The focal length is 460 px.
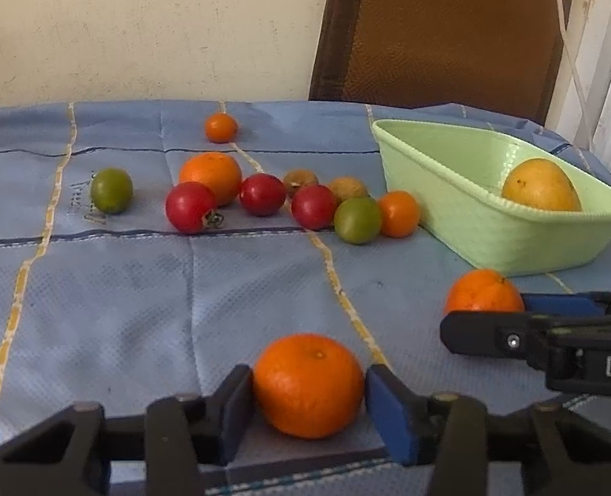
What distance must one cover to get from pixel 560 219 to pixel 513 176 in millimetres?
71

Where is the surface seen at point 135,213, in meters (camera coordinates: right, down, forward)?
(-0.105, -0.022, 0.273)

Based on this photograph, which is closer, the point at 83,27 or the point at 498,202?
the point at 498,202

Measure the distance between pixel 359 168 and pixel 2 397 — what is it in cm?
34.2

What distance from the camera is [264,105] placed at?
0.490 meters

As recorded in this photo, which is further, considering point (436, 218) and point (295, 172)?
point (295, 172)

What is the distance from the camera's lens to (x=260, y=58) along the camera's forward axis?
0.477 m

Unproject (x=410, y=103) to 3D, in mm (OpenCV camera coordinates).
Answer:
(129, -178, 543)

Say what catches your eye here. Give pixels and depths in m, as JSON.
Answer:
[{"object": "blue woven tablecloth", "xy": [118, 314], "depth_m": 0.191}]

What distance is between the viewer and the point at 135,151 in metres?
0.381

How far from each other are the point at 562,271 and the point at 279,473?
252 millimetres

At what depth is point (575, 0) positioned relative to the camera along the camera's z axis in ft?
1.813

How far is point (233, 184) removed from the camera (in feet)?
0.954

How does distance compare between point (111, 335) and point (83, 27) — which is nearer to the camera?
point (111, 335)

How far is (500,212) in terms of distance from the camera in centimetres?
23.7

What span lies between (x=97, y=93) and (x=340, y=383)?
428 millimetres

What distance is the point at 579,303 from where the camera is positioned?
19.2 cm

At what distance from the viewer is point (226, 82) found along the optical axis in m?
0.480
